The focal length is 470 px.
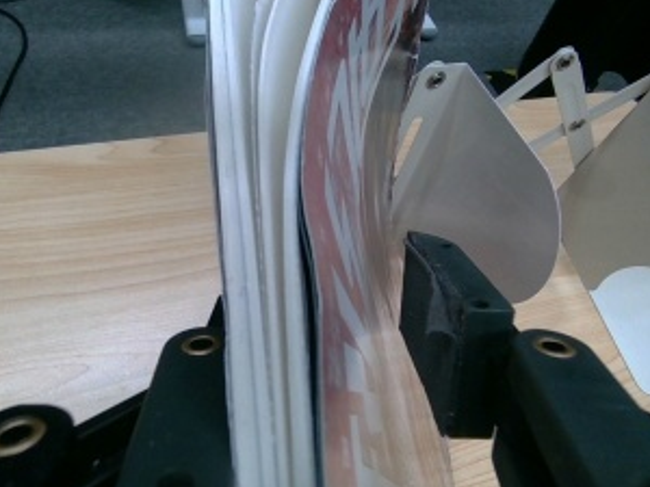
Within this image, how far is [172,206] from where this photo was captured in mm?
333

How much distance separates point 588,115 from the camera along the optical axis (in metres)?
0.286

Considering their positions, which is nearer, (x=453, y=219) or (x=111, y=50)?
(x=453, y=219)

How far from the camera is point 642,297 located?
1.170 ft

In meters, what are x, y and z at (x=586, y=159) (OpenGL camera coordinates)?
(0.174, 0.056, -0.321)

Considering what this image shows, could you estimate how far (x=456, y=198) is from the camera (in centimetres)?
24.2

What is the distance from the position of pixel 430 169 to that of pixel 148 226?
0.631 ft

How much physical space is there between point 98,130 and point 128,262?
1039mm

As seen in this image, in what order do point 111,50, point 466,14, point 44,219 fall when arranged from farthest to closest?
point 466,14, point 111,50, point 44,219

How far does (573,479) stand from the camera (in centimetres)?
5.3

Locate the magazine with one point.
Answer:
(321, 254)

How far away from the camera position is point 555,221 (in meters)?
0.188

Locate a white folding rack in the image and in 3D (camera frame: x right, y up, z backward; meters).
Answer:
(482, 189), at (0.073, 0.025, -0.223)

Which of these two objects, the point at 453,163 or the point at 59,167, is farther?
the point at 59,167

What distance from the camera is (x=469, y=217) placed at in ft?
0.774

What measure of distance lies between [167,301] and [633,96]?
303 mm

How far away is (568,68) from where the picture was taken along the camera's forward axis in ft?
0.813

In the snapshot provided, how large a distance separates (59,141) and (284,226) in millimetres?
1296

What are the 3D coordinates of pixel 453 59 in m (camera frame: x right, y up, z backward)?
(0.425, 0.610, -1.577)
